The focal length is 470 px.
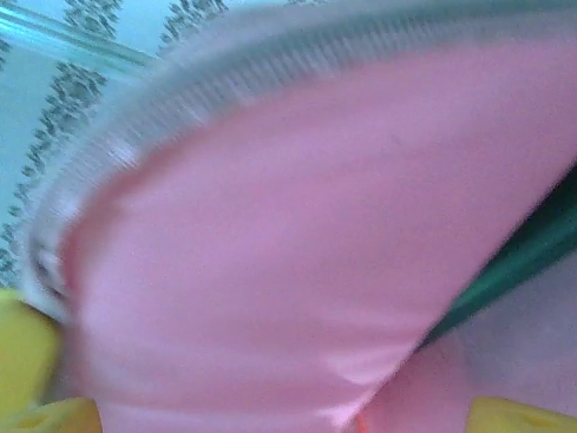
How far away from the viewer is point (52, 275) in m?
0.114

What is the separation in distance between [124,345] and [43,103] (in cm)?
65.1

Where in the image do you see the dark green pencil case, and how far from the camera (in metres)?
(564, 211), 0.187 metres

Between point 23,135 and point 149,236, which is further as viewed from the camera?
point 23,135

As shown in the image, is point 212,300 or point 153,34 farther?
point 153,34

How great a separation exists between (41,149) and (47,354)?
2.001 feet

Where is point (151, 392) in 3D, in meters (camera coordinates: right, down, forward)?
(-0.045, 0.058, 0.147)

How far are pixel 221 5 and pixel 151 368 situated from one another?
2.002ft

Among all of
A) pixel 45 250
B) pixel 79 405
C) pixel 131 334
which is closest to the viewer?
pixel 79 405

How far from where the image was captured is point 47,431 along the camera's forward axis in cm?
7.2

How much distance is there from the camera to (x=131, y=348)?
5.33 inches

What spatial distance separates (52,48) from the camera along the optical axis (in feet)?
2.299

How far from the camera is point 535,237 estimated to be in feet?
0.647

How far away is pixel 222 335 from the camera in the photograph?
14.3 cm

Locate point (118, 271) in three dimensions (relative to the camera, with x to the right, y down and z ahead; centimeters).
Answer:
(-4.4, 1.4, 11.9)

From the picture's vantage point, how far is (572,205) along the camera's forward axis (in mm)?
183

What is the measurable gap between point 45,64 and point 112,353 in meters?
0.692

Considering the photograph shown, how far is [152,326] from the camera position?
0.132m
